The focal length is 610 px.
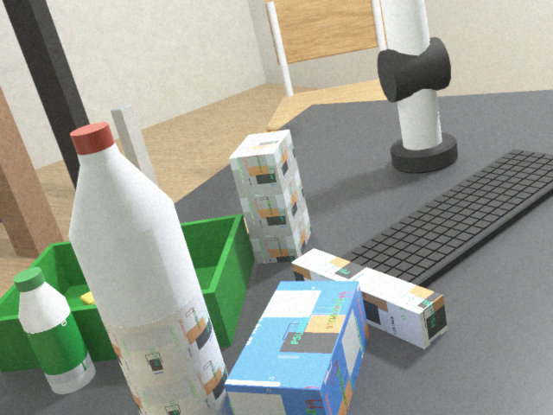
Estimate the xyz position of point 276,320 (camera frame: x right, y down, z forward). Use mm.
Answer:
(0, 112, 607)

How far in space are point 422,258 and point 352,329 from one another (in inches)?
7.47

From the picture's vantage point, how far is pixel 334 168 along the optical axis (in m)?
1.143

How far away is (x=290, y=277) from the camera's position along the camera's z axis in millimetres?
816

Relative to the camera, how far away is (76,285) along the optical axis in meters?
0.929

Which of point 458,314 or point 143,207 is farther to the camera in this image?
point 458,314

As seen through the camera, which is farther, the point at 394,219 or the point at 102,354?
the point at 394,219

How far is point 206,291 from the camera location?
2.233 ft

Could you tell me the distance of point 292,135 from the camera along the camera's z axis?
1.386 meters

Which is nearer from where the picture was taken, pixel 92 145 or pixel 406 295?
pixel 92 145

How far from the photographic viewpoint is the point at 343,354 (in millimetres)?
571

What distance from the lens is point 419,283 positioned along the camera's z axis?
28.16 inches

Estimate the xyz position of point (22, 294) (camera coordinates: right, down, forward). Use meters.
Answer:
(-0.275, 0.094, 0.657)

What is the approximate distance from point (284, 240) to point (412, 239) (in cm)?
17.3

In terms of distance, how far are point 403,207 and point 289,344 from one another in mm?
426

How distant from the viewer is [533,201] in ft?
2.733

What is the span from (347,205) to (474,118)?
406mm
